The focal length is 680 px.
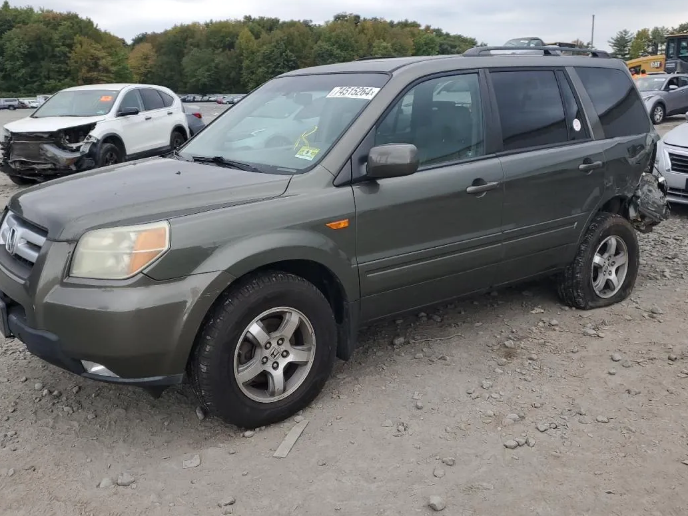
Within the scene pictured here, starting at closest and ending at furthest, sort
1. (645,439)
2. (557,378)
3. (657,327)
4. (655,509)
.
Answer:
(655,509) < (645,439) < (557,378) < (657,327)

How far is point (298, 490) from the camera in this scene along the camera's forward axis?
2.98 m

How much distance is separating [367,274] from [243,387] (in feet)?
2.90

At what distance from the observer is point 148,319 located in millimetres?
2976

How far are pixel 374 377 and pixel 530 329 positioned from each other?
1.33 m

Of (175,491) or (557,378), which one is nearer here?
(175,491)

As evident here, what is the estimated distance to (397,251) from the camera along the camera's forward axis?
376cm

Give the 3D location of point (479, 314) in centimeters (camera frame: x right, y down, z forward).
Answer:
(100, 42, 499)

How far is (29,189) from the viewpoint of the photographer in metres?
3.85

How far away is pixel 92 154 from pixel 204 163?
301 inches

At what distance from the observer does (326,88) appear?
13.5 feet

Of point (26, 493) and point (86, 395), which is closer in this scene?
point (26, 493)

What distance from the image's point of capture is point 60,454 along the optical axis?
3.27 meters

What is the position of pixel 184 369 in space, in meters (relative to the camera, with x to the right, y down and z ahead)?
(-0.73, 0.51, 3.15)

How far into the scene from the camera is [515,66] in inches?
175

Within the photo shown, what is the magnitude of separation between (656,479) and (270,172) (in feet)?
7.73

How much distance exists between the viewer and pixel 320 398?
3.78 metres

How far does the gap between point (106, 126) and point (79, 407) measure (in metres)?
8.50

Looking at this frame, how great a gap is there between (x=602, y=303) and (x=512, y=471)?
7.90ft

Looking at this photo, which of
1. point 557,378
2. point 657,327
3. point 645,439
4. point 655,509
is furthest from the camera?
point 657,327

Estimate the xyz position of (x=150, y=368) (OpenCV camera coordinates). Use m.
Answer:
(-0.87, 0.50, 3.07)

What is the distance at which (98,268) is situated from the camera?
3034 millimetres
